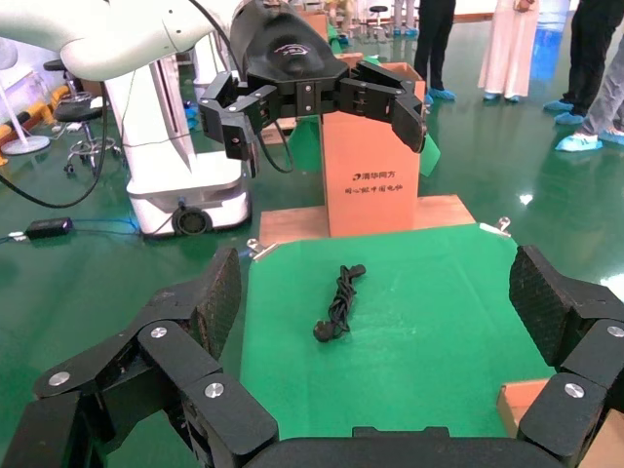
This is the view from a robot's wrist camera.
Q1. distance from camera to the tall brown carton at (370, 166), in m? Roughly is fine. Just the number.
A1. 1.8

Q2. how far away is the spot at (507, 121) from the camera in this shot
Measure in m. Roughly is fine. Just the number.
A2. 3.6

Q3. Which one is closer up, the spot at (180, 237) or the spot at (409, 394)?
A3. spot at (409, 394)

